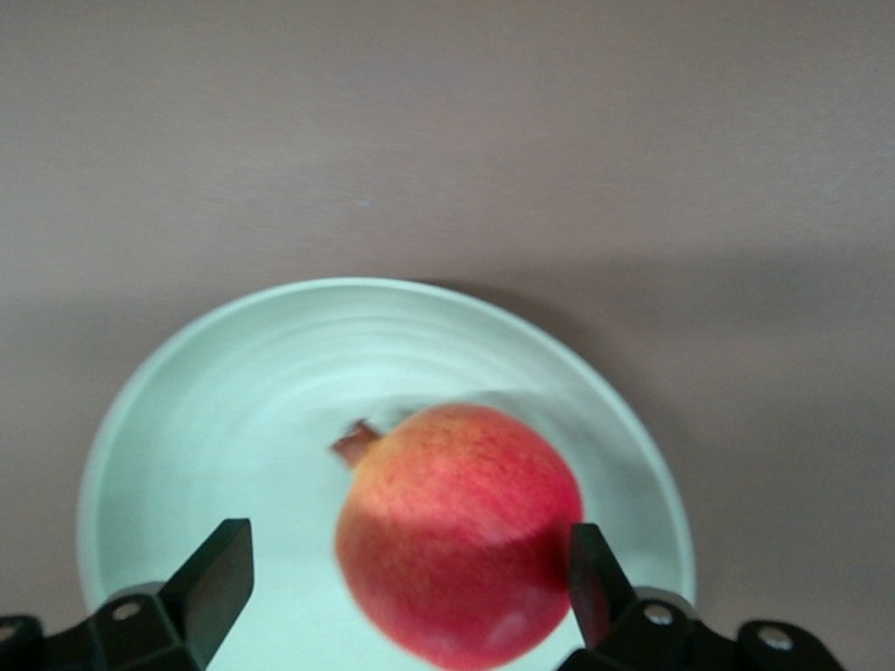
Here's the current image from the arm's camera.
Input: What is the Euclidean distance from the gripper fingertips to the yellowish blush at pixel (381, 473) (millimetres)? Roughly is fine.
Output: 22 mm.
